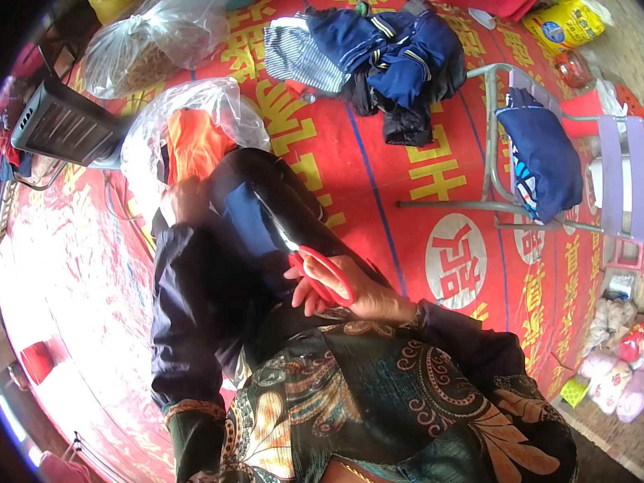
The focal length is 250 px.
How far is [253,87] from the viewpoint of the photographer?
745mm

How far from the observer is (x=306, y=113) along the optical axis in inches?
30.86

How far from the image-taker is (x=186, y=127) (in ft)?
1.985

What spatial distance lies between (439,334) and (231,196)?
13.29 inches

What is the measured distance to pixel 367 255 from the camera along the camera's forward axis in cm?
85.1

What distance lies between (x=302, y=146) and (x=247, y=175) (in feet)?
1.711

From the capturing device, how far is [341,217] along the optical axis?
835mm

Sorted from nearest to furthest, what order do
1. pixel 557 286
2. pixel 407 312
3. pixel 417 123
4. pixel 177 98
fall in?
pixel 407 312
pixel 177 98
pixel 417 123
pixel 557 286

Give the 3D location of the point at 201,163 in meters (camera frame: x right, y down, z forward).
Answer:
(-0.342, -0.217, 0.607)

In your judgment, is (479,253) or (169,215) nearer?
(169,215)

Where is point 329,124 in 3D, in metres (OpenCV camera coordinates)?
(0.017, -0.407, 0.790)

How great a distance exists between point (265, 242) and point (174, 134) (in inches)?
22.33

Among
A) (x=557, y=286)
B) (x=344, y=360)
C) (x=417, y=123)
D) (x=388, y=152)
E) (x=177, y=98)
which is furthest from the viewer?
(x=557, y=286)

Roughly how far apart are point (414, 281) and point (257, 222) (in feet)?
2.403

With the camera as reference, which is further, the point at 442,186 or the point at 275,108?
the point at 442,186

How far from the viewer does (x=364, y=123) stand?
31.54 inches

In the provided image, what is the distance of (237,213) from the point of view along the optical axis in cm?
32.1

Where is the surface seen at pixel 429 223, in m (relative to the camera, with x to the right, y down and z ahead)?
(0.394, -0.067, 0.850)

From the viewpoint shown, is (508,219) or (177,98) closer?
(177,98)

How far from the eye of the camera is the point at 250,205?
1.033ft

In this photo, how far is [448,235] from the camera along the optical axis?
87.9 centimetres

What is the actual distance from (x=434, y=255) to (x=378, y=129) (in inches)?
20.57

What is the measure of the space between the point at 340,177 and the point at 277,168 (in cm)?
44.2
